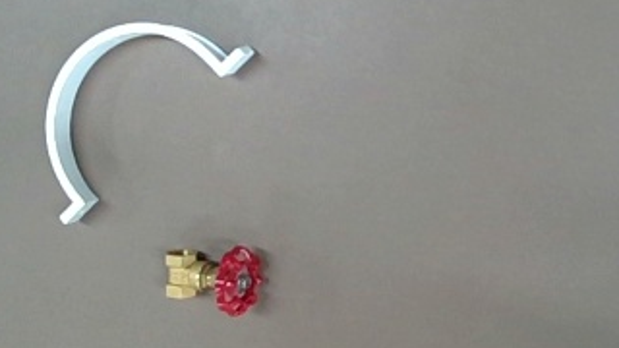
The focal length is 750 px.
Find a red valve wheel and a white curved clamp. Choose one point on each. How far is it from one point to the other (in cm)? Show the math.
Red valve wheel: at (240, 269), depth ≈ 55.1 cm
White curved clamp: at (99, 45), depth ≈ 57.2 cm
Difference in the image plane ≈ 20.2 cm
Depth difference = 57.2 - 55.1 = 2.1 cm
Total distance = sqrt(difference in the image plane^2 + depth difference^2) = sqrt(20.2^2 + 2.1^2) = 20.3 cm
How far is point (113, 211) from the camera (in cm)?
60.2
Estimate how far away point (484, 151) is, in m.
0.55
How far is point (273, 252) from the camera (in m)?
0.58
